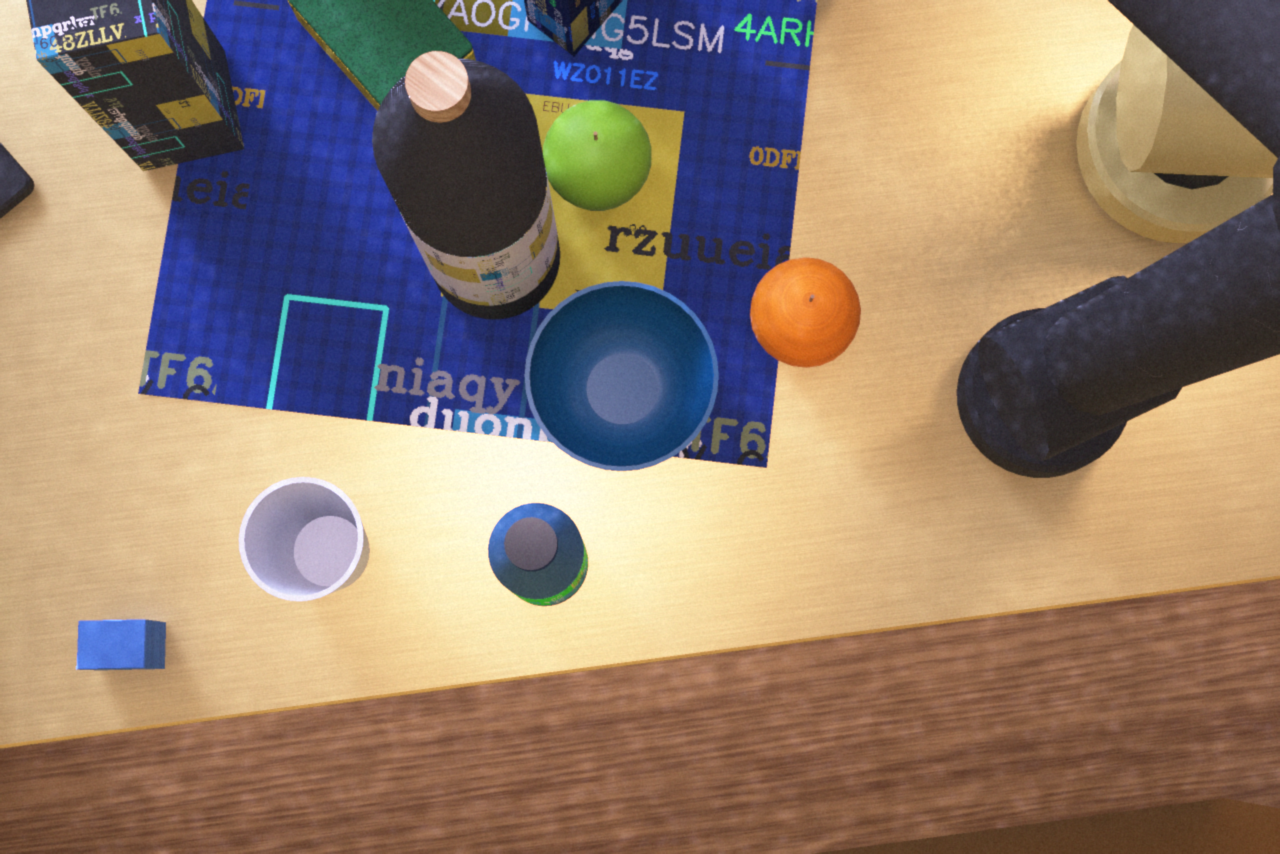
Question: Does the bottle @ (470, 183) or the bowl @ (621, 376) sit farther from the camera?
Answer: bowl

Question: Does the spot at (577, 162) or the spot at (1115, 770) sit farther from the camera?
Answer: spot at (1115, 770)

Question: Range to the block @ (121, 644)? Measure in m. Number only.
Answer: 0.98

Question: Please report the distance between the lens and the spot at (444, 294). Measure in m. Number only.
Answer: 1.04

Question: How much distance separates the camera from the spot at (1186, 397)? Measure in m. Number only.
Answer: 1.05

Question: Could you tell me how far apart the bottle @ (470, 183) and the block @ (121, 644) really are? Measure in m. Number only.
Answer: 0.39

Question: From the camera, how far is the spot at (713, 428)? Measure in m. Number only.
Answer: 1.05

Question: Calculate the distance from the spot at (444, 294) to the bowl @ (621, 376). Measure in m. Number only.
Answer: 0.13

